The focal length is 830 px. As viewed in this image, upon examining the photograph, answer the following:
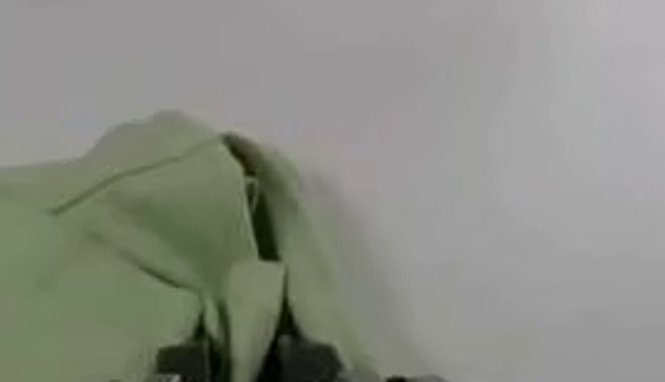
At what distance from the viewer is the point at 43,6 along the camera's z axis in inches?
17.32

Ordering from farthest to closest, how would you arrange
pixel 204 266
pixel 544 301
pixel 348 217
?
pixel 348 217
pixel 544 301
pixel 204 266

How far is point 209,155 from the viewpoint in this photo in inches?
9.70

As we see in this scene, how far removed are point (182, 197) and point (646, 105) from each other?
0.22 metres

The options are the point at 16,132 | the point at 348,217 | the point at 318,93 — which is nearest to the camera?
the point at 348,217

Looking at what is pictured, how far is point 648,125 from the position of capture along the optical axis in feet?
1.17

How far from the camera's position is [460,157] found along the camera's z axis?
33.3 cm

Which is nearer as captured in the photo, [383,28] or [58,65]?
[58,65]

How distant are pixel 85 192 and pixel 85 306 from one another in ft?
0.13

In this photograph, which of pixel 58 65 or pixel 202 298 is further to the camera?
pixel 58 65

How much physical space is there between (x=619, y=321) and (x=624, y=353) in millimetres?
13

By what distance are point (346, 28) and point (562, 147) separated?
0.450 ft

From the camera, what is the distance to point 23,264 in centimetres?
23.7

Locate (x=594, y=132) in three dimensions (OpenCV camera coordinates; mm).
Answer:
(105, -24, 352)

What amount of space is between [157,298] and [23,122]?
14.0cm

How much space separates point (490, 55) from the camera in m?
0.41

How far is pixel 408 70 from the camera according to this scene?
0.39 metres

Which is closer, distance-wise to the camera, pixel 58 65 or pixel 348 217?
pixel 348 217

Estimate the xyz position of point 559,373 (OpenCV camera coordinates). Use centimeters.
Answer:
(6.3, 5.1, 24.2)

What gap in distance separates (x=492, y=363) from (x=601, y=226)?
82mm

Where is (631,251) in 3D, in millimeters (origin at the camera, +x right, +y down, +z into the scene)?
(99, 20, 290)

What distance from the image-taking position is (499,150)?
1.112ft

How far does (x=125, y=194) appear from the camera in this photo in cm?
24.6
